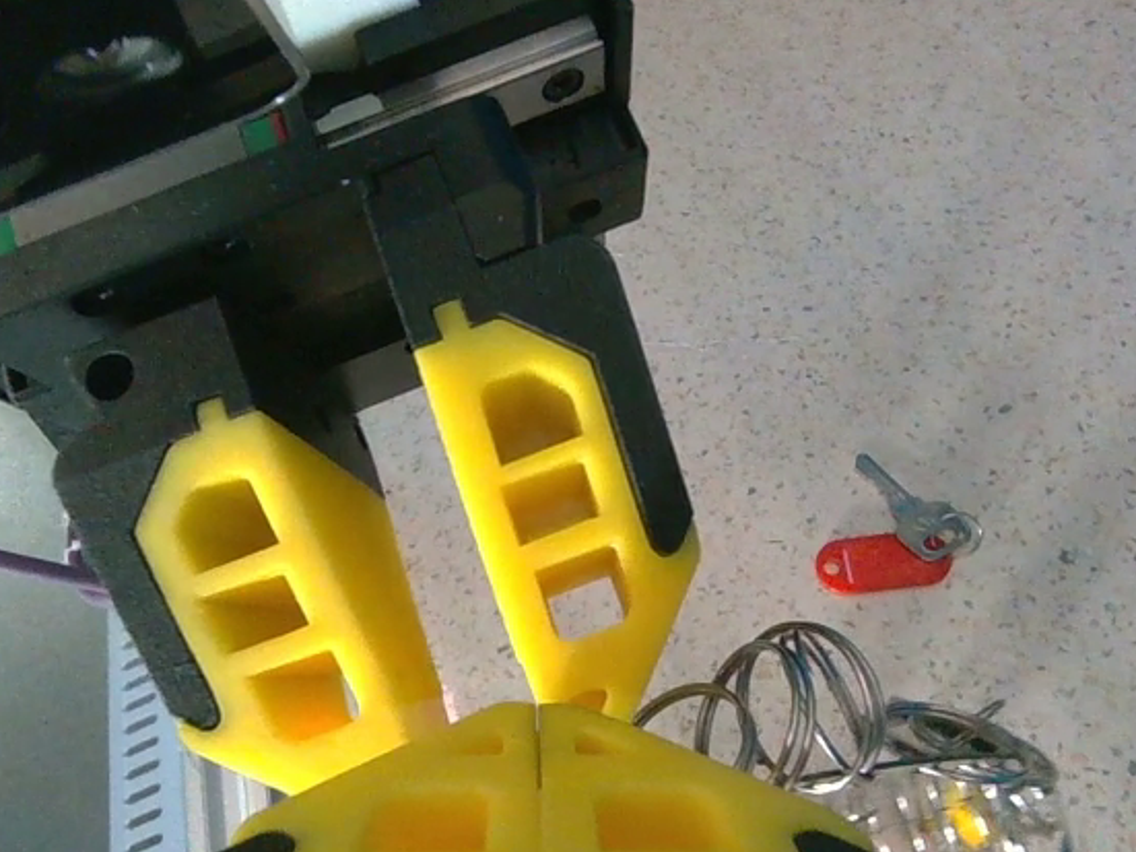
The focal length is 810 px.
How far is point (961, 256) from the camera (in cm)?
36.4
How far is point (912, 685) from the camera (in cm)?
28.6
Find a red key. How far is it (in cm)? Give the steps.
Position in the image: (866, 564)
Edges: (880, 536), (887, 589)
Apparent size = √((887 − 880)² + (589 − 536)²) = 53 px
True size ≈ 2.1 cm
Distance = focal length × true size / apparent size = 810 × 2.1 / 53 = 32.1 cm
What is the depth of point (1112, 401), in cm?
31.1
